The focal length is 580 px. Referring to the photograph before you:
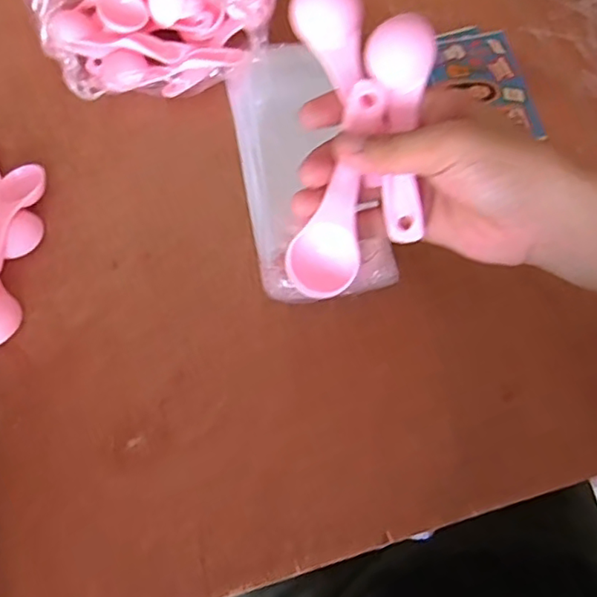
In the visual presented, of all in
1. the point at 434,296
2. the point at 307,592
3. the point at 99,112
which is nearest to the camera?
the point at 434,296

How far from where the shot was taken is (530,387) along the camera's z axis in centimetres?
37.2

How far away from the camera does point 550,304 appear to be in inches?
14.98

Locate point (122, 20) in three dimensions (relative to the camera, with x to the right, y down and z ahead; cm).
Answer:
(-13.6, -21.6, 43.8)

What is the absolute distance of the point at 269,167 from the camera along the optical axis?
402 millimetres

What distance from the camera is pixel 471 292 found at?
1.276 ft

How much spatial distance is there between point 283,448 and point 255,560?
0.064 metres

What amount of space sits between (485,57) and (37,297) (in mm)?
358

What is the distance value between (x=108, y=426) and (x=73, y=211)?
16.2 centimetres

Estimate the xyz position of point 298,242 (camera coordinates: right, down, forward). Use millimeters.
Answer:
(0, -29, 299)

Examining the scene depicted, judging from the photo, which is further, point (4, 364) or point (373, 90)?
point (4, 364)

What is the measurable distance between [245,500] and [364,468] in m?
0.073

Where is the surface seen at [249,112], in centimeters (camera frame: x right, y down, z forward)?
(-3.7, -13.9, 42.4)

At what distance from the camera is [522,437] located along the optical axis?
36.3 cm

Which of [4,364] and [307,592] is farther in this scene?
[307,592]

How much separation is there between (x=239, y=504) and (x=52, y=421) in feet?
0.425

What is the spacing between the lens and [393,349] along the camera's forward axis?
378mm

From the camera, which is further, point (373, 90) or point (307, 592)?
point (307, 592)

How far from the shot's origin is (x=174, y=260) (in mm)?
402

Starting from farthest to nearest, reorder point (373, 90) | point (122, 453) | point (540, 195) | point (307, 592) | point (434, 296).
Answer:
point (307, 592) → point (434, 296) → point (122, 453) → point (373, 90) → point (540, 195)

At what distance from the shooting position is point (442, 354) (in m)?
0.380

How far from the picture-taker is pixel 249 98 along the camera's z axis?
427mm

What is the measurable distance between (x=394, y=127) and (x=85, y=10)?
1.019ft
